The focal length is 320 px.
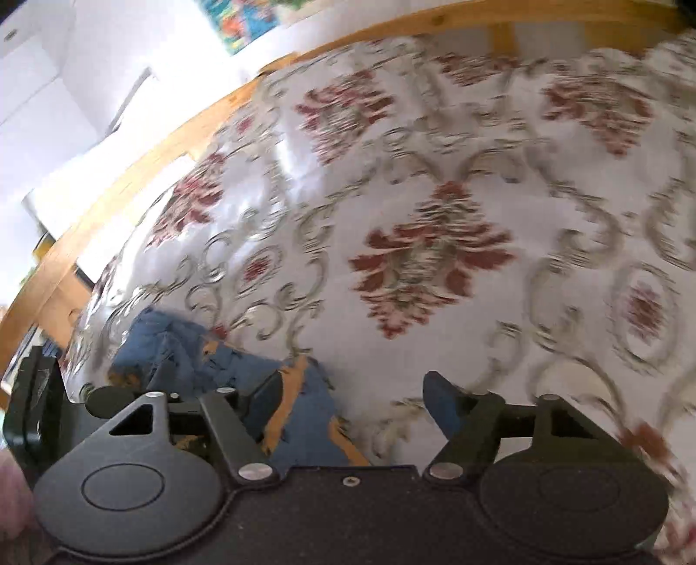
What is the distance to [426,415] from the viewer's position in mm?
203

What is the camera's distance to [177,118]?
1.127 m

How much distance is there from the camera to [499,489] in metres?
0.048

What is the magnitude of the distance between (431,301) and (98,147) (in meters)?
2.020

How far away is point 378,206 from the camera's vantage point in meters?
0.372

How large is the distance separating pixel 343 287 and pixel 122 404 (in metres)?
0.235

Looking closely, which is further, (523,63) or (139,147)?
(139,147)

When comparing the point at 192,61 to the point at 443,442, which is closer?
the point at 443,442

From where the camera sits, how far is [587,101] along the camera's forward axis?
230mm

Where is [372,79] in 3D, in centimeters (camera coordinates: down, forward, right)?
(-35.1, 42.8, 3.3)

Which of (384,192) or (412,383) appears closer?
(412,383)

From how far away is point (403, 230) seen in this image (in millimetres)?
331

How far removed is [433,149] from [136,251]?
1.434 feet

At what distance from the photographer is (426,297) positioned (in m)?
0.258

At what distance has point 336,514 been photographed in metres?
0.045

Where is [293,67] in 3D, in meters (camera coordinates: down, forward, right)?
(-0.437, 0.487, -0.110)

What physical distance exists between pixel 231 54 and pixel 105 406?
1025 millimetres

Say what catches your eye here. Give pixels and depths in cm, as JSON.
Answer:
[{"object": "pants", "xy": [209, 361], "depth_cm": 30.6}]
